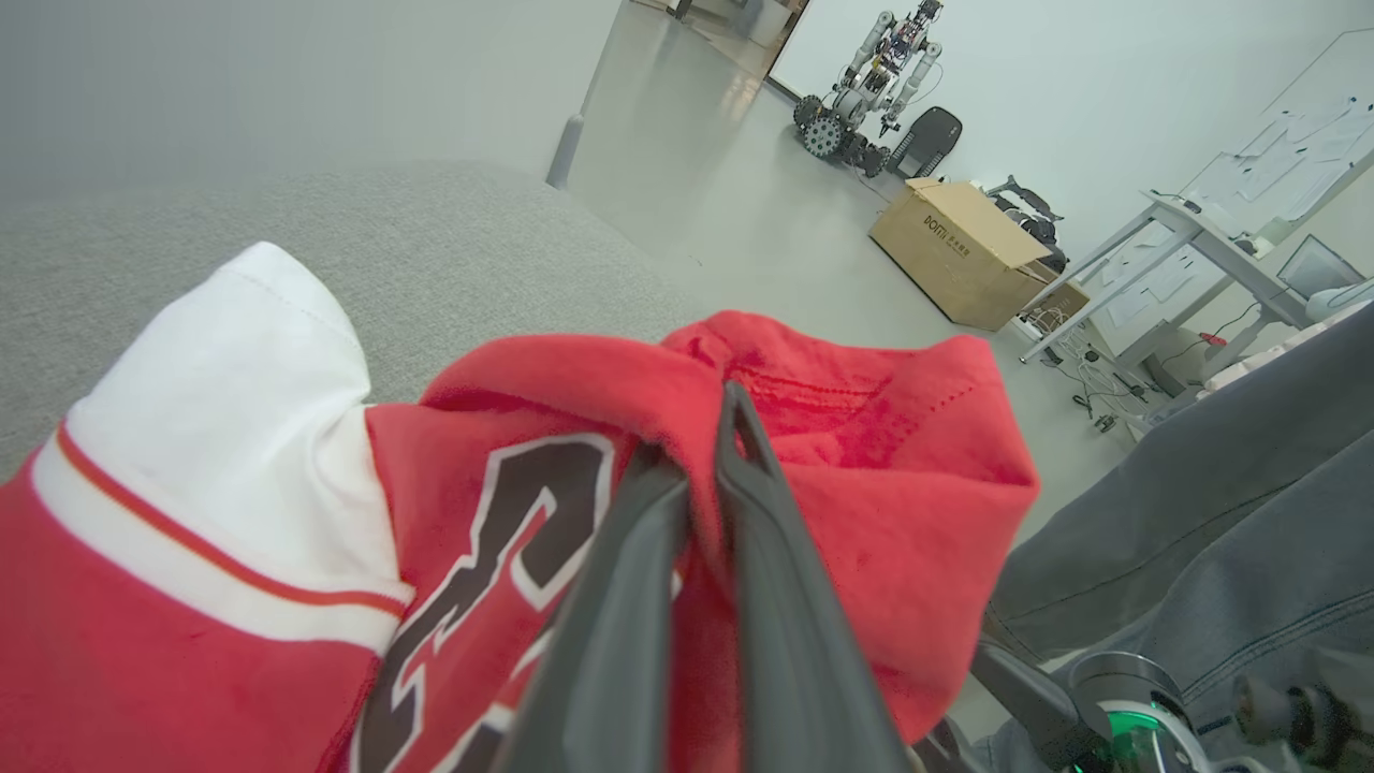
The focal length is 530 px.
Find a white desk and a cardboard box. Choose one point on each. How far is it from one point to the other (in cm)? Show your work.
White desk: pixel (1177, 216), depth ~ 186.5 cm
Cardboard box: pixel (961, 252), depth ~ 196.8 cm
Difference in the image plane ~ 78.5 cm
Depth difference = 196.8 - 186.5 = 10.3 cm
Total distance = sqrt(difference in the image plane**2 + depth difference**2) = sqrt(78.5**2 + 10.3**2) = 79.2 cm
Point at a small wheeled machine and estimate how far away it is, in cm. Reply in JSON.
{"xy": [859, 98], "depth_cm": 298.5}
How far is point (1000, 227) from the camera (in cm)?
203.2
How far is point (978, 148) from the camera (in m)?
3.393
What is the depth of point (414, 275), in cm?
31.1
